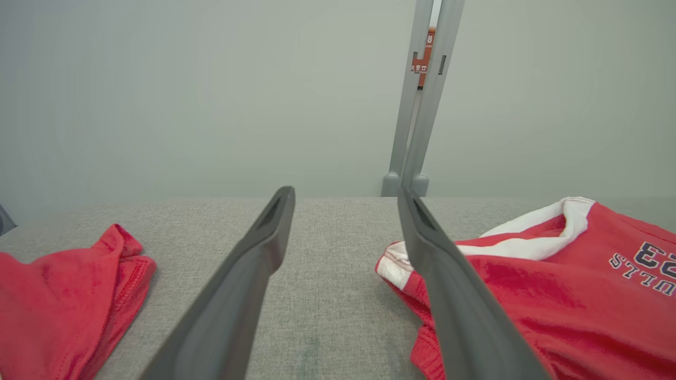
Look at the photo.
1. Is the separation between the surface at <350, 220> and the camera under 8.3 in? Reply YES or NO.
NO
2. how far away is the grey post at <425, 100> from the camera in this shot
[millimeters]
Estimated at 519 mm.
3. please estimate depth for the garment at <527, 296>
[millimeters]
Estimated at 146 mm.
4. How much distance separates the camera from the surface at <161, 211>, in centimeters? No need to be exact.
Roughly 27 cm.
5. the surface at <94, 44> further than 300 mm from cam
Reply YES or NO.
YES
